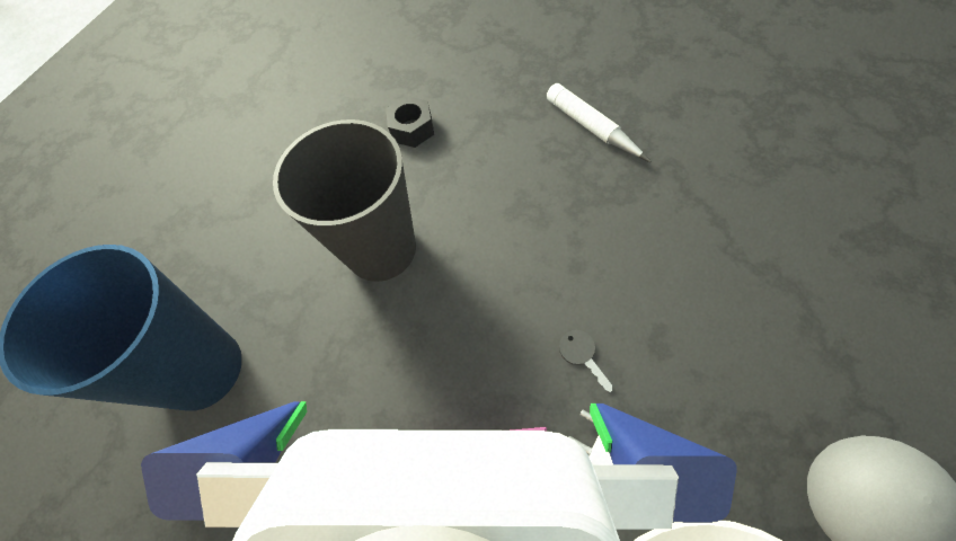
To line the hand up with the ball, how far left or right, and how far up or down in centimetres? You'd go 20.8 centimeters right and 7.0 centimeters down.
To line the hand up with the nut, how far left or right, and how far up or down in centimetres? You'd go 5.4 centimeters left and 11.9 centimeters up.
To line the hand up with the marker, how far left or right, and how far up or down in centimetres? You'd go 11.0 centimeters right and 11.3 centimeters up.
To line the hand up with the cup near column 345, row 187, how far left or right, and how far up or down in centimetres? You'd go 8.8 centimeters left and 6.2 centimeters up.
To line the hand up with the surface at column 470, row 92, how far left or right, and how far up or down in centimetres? You'd go 0.5 centimeters right and 14.0 centimeters up.
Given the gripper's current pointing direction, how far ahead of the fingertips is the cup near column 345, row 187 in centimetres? 20.8 centimeters in the pointing direction.
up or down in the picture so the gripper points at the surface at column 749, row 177 Should be up.
